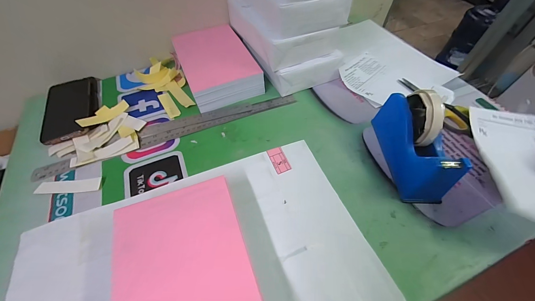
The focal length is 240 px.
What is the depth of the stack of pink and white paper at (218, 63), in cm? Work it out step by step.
Edges: (208, 28), (232, 103)
True size ≈ 16.7 cm
Apparent size = sqrt((232 - 208)^2 + (103 - 28)^2) = 79 px
Distance from the camera = focal length * true size / apparent size = 240 * 16.7 / 79 = 50.7 cm
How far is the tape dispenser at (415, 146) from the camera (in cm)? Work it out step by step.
Edges: (391, 94), (441, 201)
True size ≈ 17.4 cm
Apparent size = sqrt((441 - 391)^2 + (201 - 94)^2) = 118 px
Distance from the camera = focal length * true size / apparent size = 240 * 17.4 / 118 = 35.4 cm
